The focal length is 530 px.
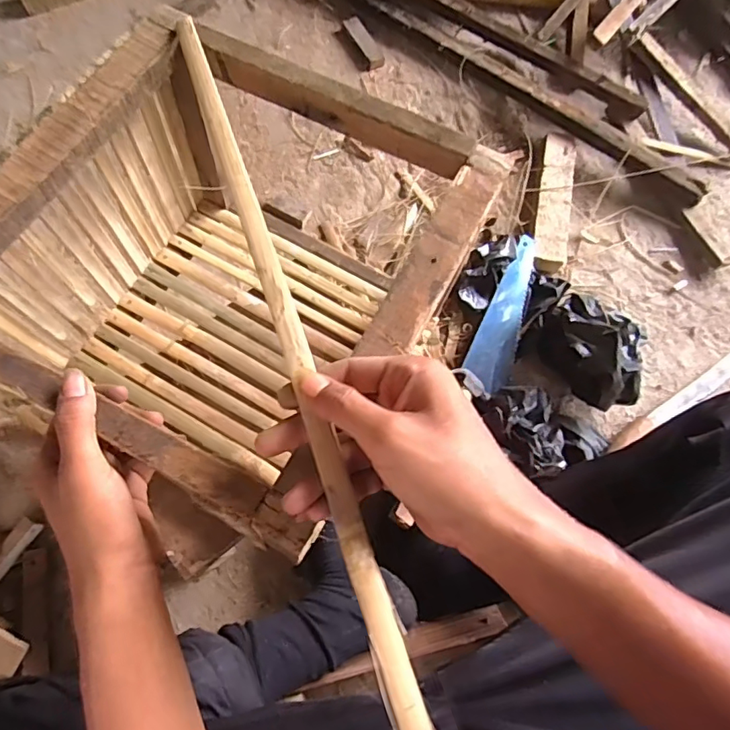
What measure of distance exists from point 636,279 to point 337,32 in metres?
0.701

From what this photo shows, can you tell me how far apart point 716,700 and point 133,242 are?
57.7cm

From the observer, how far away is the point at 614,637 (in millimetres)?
278

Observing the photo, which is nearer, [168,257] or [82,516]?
[82,516]

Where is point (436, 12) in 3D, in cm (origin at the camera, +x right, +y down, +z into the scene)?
(12.7, -64.2, 98.8)

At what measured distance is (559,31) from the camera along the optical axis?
1026 mm

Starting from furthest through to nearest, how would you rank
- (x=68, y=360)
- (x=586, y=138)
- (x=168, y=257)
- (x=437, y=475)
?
(x=586, y=138) > (x=168, y=257) > (x=68, y=360) > (x=437, y=475)

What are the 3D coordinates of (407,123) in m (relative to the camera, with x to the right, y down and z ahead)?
(0.030, -0.181, 0.403)

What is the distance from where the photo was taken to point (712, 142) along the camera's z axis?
3.375 ft

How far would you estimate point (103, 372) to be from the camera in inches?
21.15

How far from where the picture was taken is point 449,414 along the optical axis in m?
0.261

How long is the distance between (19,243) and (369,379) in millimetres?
319

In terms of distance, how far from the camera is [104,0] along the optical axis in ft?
3.271

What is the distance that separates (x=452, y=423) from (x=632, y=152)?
2.954 feet

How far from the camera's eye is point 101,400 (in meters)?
0.309

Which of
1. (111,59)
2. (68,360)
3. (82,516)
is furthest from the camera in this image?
(68,360)

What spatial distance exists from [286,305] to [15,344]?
305 millimetres

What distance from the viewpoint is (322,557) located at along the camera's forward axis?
2.146 ft

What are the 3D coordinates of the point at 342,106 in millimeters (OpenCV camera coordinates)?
(-18, -197, 406)

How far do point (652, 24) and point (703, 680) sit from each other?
3.614 ft

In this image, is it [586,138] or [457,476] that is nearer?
[457,476]

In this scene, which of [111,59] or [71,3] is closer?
[111,59]

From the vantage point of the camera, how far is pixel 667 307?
0.925 m
